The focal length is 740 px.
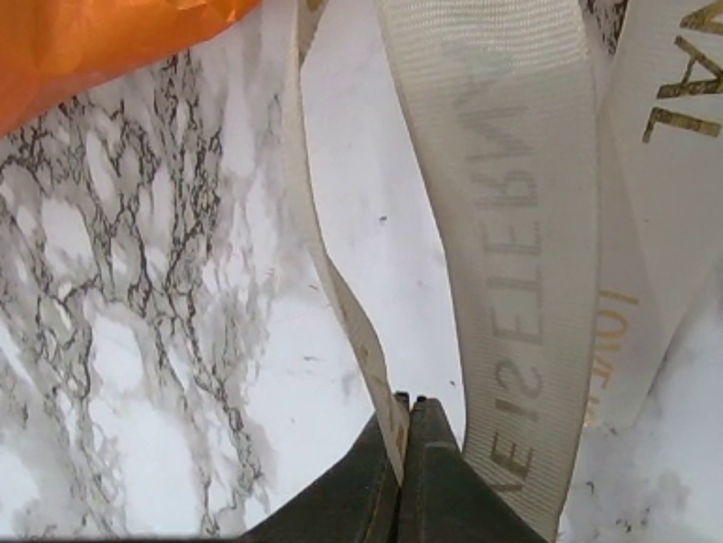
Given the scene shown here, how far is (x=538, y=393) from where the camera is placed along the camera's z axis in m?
0.122

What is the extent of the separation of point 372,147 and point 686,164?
7.2 cm

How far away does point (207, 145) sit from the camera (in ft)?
0.663

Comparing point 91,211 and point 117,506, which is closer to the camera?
point 91,211

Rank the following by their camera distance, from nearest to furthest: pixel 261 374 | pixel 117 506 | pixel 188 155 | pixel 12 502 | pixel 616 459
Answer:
pixel 616 459, pixel 188 155, pixel 261 374, pixel 117 506, pixel 12 502

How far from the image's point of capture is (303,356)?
0.708 ft

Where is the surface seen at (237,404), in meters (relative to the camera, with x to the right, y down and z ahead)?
(-0.039, 0.043, 0.240)

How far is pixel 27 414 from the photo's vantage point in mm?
310

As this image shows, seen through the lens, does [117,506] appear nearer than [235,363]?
No

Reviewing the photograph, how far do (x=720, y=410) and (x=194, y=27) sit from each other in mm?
138

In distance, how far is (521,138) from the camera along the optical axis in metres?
0.107

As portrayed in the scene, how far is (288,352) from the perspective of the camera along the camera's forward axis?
21.9cm

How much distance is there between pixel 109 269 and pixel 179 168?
0.053 metres

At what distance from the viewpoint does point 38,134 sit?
0.235 m

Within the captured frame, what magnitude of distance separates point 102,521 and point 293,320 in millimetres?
167

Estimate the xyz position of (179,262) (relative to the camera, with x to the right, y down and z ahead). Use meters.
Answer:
(-0.053, -0.002, 0.226)

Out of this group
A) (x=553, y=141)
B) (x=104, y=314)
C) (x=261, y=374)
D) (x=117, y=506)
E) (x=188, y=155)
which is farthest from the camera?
(x=117, y=506)

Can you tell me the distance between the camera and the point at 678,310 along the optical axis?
0.149 meters

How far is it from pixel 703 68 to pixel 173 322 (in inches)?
6.80

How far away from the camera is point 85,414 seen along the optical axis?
0.288 meters

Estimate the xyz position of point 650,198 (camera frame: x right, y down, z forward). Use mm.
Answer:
(57, -14, 140)

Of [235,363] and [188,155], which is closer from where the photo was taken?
[188,155]
